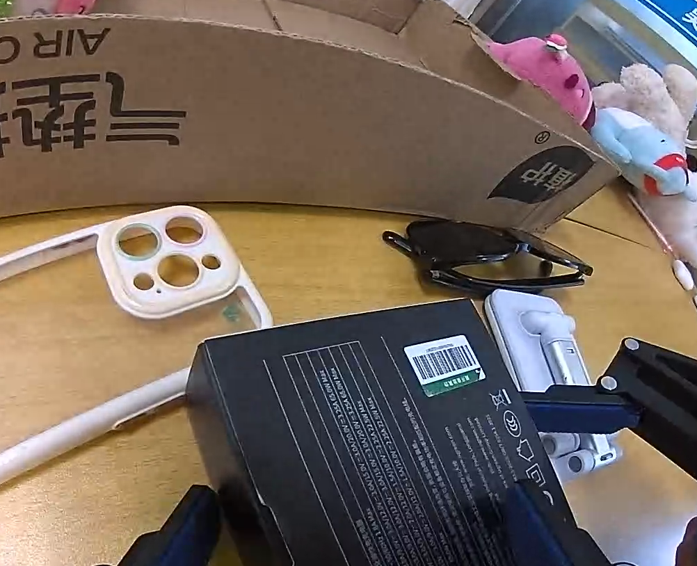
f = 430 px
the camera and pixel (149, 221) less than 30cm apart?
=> yep
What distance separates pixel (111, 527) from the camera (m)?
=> roughly 0.096m
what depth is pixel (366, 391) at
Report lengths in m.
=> roughly 0.110m
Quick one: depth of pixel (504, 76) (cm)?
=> roughly 33.1cm
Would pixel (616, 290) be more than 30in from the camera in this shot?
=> nope
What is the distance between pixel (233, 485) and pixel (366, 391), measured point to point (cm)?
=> roughly 4.3cm
